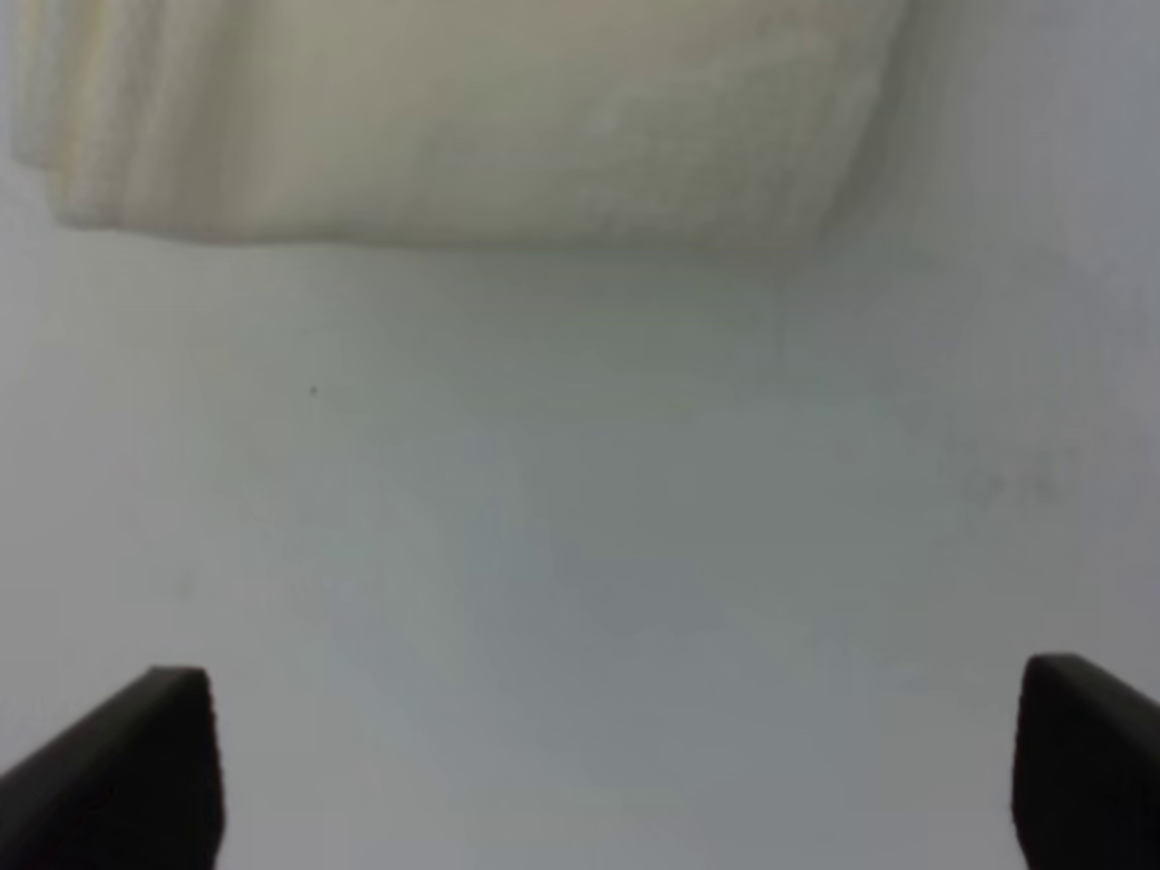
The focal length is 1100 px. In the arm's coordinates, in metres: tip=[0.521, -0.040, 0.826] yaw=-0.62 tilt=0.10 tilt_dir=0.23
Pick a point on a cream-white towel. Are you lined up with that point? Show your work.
Cream-white towel: at (455, 118)
Going straight down, the gripper lands at: (553, 453)
Offset right in the image ≈ -0.015 m
Offset up in the image ≈ 0.061 m
Image right, in the arm's axes = (cos(yaw), sin(yaw)) = (cos(-0.62), sin(-0.62)) = (0.814, -0.581)
Image up, in the arm's axes = (-sin(yaw), cos(yaw)) = (0.581, 0.814)
Move = offset right · image right + offset up · image up = -0.015 · (0.814, -0.581) + 0.061 · (0.581, 0.814) = (0.023, 0.058) m
Goal = tip + move = (0.521, -0.040) + (0.023, 0.058) = (0.544, 0.018) m
Length of the move = √(0.023² + 0.058²) = 0.062 m
Lined up (within 0.02 m)? 0.062 ≥ 0.02, so no
